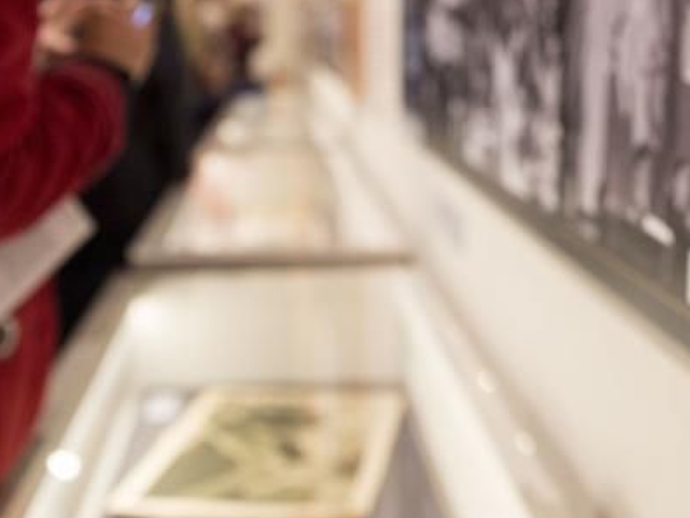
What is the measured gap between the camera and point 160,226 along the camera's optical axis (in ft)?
8.96

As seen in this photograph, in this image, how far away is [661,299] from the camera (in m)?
0.90

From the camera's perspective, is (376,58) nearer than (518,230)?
No

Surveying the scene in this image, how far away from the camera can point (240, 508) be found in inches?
57.5

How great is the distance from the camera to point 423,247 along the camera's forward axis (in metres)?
2.44

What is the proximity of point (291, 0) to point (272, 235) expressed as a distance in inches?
428

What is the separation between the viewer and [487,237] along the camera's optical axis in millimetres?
1780

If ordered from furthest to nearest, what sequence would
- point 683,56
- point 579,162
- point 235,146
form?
point 235,146, point 579,162, point 683,56

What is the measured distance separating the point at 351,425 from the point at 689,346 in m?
0.94

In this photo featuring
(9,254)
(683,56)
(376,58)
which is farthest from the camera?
(376,58)

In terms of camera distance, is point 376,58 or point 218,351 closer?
point 218,351

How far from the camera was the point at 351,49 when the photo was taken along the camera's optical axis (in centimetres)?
415

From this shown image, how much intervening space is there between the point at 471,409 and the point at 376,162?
2103mm

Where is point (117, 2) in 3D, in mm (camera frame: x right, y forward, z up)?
(-318, 1630, 366)

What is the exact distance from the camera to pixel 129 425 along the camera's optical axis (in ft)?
5.70

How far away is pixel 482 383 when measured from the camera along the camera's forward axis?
145 centimetres

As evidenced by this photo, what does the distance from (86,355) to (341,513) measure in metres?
0.49

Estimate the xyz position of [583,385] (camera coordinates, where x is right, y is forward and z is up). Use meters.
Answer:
(0.27, 1.23, -0.14)

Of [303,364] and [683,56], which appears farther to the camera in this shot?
[303,364]

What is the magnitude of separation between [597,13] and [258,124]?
200 inches

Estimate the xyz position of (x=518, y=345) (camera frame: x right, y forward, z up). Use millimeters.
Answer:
(246, 1573, -122)

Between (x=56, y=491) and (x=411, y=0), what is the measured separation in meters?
1.51

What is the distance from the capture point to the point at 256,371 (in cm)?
196
